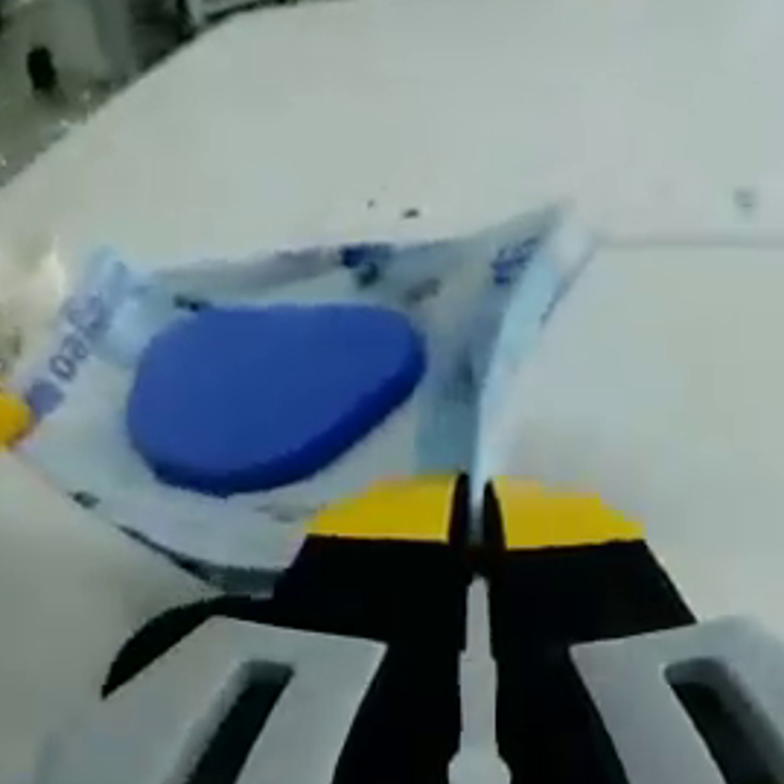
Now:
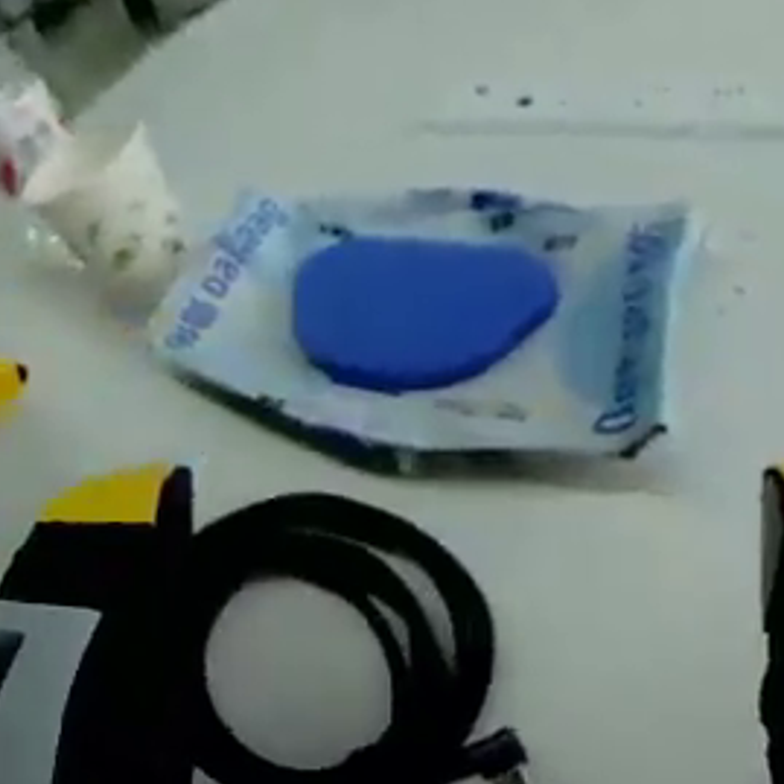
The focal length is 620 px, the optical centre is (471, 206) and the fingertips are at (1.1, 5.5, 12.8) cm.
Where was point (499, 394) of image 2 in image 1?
[339, 489]
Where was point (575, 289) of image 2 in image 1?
[439, 349]
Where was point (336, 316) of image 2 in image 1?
[174, 403]
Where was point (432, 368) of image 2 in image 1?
[265, 460]
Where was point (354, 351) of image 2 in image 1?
[185, 444]
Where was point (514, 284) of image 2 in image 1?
[370, 349]
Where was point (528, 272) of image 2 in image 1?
[388, 332]
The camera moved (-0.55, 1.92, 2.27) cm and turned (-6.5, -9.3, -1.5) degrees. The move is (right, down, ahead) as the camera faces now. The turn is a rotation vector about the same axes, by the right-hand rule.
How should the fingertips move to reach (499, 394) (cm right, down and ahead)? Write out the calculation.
Same point in image 1: (339, 489)
Lens distortion: too large to triangulate
Estimated depth: about 19.1 cm
Right of the camera: about 0.9 cm
Down from the camera: about 6.0 cm
From the fingertips = (right, down, depth) - fingertips = (0.9, 6.0, 19.1) - (1.1, 5.5, 12.8) = (-0.2, 0.5, 6.3) cm
Would the fingertips close on that exact spot? no
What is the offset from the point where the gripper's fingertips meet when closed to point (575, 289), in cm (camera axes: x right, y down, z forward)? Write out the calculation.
Same point in image 1: (439, 349)
Lens distortion: too large to triangulate
Estimated depth: about 21.9 cm
Right of the camera = (x - centre x) * depth / focal length = (575 - 471) * 21.9 / 620 = 3.7 cm
Down from the camera = (y - centre y) * depth / focal length = (289 - 206) * 21.9 / 620 = 2.9 cm
From the fingertips = (right, down, depth) - fingertips = (3.7, 2.9, 21.9) - (1.1, 5.5, 12.8) = (2.6, -2.6, 9.1) cm
Would the fingertips close on that exact spot? no
